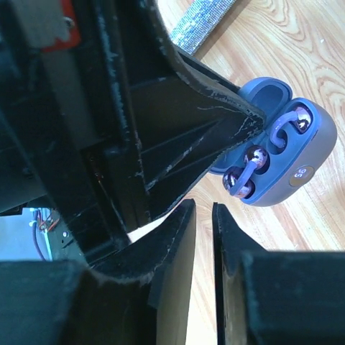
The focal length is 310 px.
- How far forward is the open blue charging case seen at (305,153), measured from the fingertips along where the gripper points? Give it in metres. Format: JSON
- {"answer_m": 0.019}
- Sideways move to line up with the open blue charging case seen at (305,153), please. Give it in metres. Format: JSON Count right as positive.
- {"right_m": 0.049}
